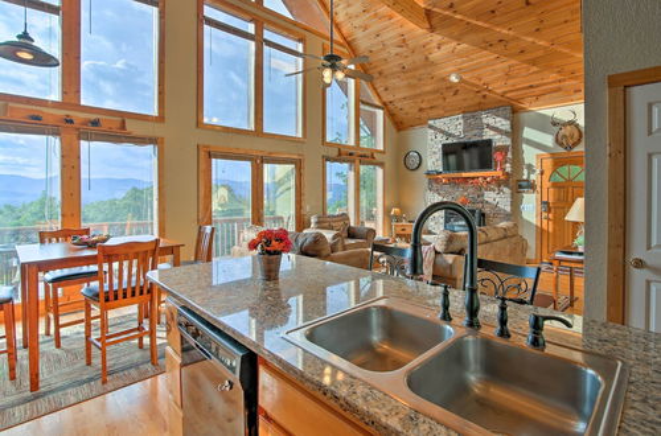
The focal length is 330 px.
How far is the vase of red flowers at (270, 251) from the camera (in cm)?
167.7
